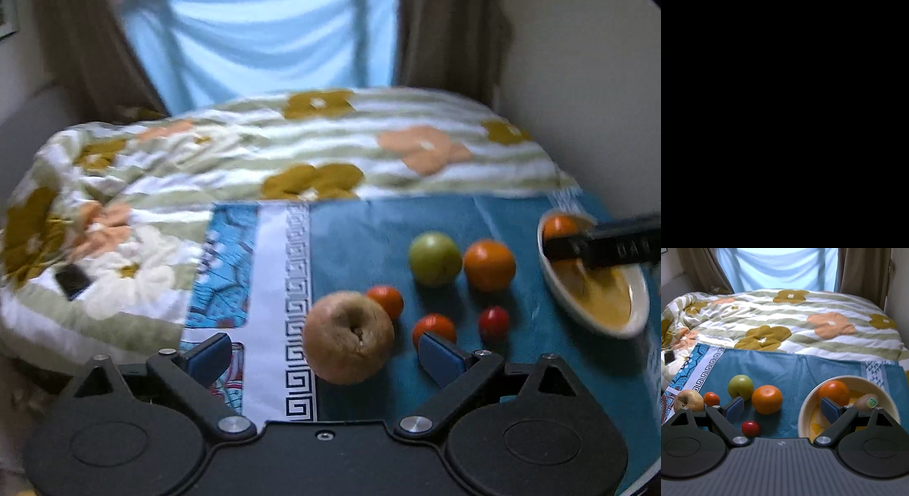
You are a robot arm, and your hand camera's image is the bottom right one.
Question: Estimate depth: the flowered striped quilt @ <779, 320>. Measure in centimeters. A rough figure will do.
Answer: Seen from the camera, the flowered striped quilt @ <779, 320> lies at a depth of 79 cm.

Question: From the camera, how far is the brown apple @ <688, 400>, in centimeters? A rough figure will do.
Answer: Measured from the camera, the brown apple @ <688, 400> is 23 cm away.

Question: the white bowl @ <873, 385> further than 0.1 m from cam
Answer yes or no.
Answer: Yes.

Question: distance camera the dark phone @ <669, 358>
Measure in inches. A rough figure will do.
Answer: The z-distance from the camera to the dark phone @ <669, 358> is 27 in.

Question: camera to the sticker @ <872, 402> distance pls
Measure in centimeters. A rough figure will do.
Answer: The distance from the camera to the sticker @ <872, 402> is 22 cm.

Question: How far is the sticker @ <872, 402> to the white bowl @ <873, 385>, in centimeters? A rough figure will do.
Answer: The distance of the sticker @ <872, 402> from the white bowl @ <873, 385> is about 5 cm.

